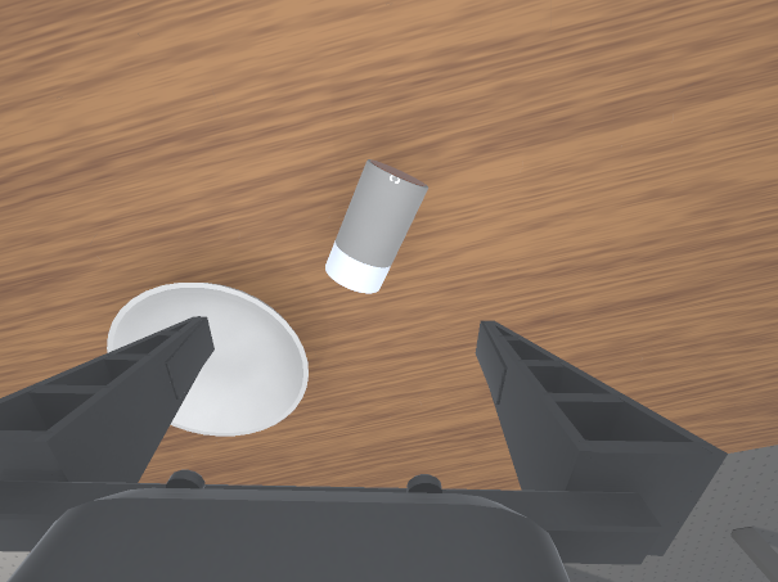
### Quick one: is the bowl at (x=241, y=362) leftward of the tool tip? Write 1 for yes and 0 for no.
1

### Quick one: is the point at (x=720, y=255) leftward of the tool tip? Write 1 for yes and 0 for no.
0

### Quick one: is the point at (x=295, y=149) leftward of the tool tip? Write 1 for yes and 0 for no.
1

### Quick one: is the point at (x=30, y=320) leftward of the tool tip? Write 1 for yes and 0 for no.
1

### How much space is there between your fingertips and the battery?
0.072 meters.

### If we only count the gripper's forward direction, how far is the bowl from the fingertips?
0.096 meters.

